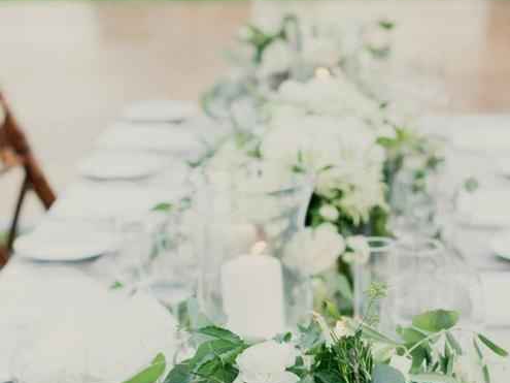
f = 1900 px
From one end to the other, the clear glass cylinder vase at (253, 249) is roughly 0.25m.
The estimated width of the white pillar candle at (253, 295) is 0.08m.
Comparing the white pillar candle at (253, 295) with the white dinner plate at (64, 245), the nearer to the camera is the white pillar candle.
